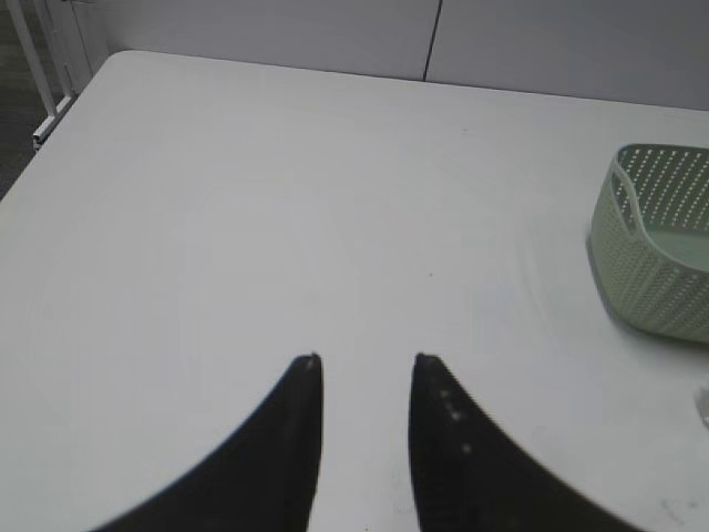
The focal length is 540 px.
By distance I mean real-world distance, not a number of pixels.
**Give me the direct distance from the spot at (116, 346) to the spot at (502, 405). No need to be exact.**
0.27 metres

**Which one is farther, camera-wise: the spot at (205, 125) or the spot at (618, 471)?**
the spot at (205, 125)

**Of the two, the spot at (502, 405) and the spot at (70, 121), which one is farther back?**
the spot at (70, 121)

**Find which of the spot at (116, 346) and the spot at (646, 133) lies farther from the camera.**
the spot at (646, 133)

**Work out how far the spot at (540, 331) is from the camera's viewpoint. No need to be exact.**
0.41 metres

**Estimate the real-world distance between the spot at (646, 133) and the spot at (205, 125). No need to be exact.**
0.48 metres

**How far apart, point to point, are the spot at (70, 121) and the spot at (540, 331)? No need to be exact.**
0.50 metres

